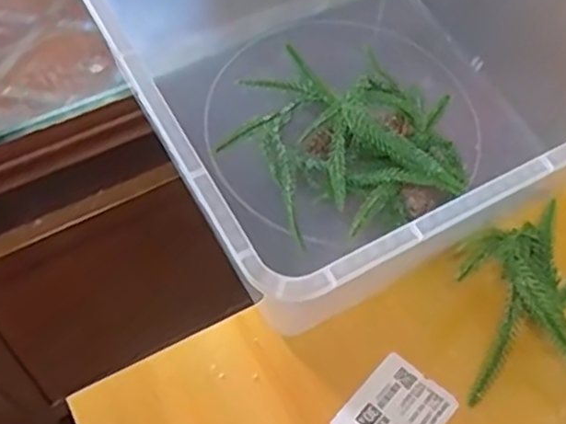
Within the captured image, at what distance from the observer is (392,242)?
0.952 feet

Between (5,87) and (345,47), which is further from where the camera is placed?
(345,47)

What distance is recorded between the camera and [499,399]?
384 mm

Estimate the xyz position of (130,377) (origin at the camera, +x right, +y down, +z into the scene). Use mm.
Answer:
(-84, 92, 392)

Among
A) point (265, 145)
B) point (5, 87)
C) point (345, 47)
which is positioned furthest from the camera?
point (345, 47)

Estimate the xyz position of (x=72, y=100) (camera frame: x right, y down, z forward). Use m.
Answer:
(-0.149, -0.079, 0.504)

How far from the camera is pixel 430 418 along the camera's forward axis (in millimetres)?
381

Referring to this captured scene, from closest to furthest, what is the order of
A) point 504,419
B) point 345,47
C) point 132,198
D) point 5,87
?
point 504,419, point 5,87, point 345,47, point 132,198

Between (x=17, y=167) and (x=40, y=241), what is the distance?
115 millimetres

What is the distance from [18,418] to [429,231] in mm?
620

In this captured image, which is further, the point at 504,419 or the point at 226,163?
the point at 226,163

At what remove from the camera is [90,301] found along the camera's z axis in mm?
703

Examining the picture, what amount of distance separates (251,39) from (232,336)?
0.24m

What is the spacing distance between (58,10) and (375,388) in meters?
0.40

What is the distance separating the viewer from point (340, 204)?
43.6 cm

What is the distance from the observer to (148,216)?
664 mm

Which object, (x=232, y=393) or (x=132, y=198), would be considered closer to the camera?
(x=232, y=393)

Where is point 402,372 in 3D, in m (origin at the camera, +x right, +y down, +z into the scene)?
(0.069, 0.093, 0.398)

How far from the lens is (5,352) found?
689 mm

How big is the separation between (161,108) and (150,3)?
212 millimetres

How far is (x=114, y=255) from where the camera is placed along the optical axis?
67.6 centimetres

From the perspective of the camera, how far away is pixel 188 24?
0.52 metres

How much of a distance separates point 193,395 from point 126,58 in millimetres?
184
